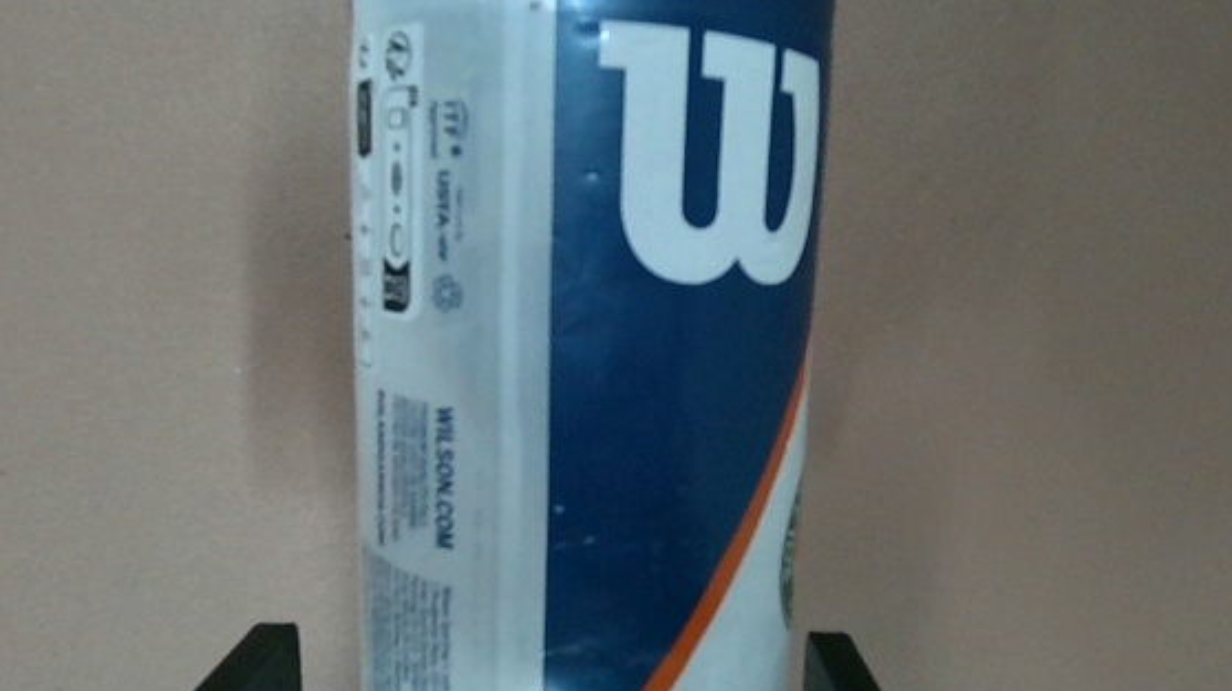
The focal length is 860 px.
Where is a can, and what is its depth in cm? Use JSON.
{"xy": [590, 371], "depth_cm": 10.6}
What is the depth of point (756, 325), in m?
0.11
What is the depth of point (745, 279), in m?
0.11
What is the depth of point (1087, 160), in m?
0.18
